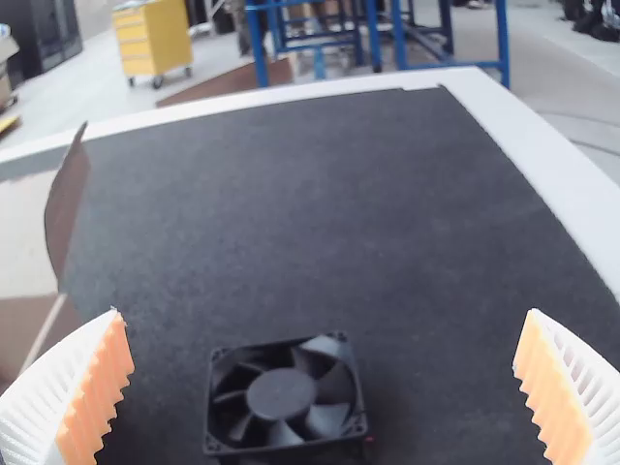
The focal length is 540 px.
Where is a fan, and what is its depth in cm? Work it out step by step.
Pixel: (289, 394)
Edges: (207, 406), (359, 384)
Size in pixels = √((359 − 207)² + (406 − 384)²) = 154 px
Physical size ≈ 9.2 cm
Distance = focal length × physical size / size in pixels = 540 × 9.2 / 154 = 32.3 cm
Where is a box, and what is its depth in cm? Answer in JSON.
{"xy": [44, 315], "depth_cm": 33.1}
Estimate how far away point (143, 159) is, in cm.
79.3
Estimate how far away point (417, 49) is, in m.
4.112
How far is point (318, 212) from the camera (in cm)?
56.4
